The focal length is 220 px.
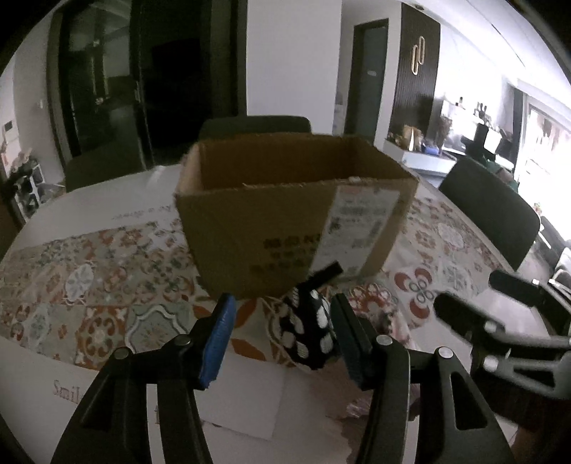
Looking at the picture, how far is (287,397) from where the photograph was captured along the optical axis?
0.177 m

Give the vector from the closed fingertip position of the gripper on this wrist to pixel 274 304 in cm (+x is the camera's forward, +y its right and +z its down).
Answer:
(12.9, -1.0, 4.0)

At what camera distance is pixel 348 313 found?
97 mm

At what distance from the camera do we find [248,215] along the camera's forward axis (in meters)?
0.175

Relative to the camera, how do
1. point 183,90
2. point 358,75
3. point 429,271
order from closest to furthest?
point 429,271, point 183,90, point 358,75

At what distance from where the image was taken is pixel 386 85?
195.4 cm

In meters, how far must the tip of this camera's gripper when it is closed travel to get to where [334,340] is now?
0.082

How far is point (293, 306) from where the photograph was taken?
0.604ft

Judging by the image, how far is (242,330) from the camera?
232mm

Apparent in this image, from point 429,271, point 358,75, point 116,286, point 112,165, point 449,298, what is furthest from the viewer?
point 358,75

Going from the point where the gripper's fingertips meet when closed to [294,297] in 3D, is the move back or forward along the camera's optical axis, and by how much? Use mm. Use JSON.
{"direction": "forward", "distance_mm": 51}

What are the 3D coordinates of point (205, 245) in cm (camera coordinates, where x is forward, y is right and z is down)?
(18.8, -6.9, 0.2)

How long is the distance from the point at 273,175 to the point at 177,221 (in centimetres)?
20.5

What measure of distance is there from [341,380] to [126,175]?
0.764 meters

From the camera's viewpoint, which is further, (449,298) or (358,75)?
(358,75)

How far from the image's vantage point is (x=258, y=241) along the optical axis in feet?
0.649

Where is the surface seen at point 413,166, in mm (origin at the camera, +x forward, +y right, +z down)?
(2106, 1502, -888)

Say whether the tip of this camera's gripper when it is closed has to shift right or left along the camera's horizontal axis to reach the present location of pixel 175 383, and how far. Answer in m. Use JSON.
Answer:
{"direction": "left", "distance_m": 0.035}

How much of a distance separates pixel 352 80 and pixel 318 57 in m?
2.364

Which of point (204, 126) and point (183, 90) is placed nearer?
point (204, 126)

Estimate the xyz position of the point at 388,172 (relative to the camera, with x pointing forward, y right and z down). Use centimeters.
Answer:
(23.8, 12.9, -8.7)

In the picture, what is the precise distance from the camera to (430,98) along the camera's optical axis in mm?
1893

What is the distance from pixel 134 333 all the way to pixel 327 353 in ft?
0.751

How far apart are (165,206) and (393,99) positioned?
105.71 inches

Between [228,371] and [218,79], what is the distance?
159.6cm

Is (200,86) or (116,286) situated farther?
(200,86)

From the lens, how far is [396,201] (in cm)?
20.1
